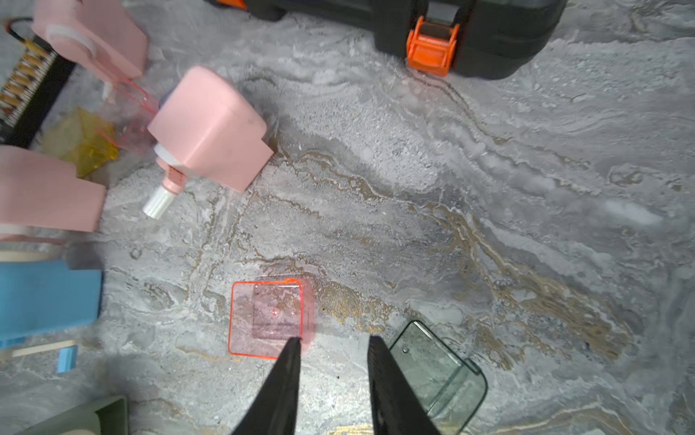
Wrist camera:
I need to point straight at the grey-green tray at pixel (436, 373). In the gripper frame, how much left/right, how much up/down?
2.9 in to the right; 3.7 in down
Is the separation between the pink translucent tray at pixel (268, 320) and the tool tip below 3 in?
no
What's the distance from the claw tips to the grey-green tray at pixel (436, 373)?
5.1 in
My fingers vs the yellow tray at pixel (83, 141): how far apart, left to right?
10.6 in to the left
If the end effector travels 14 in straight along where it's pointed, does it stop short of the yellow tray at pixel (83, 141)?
no
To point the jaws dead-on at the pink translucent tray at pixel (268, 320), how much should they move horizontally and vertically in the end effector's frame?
2.4 in to the left; 3.4 in down
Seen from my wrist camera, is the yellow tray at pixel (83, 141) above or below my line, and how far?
1.4 in up
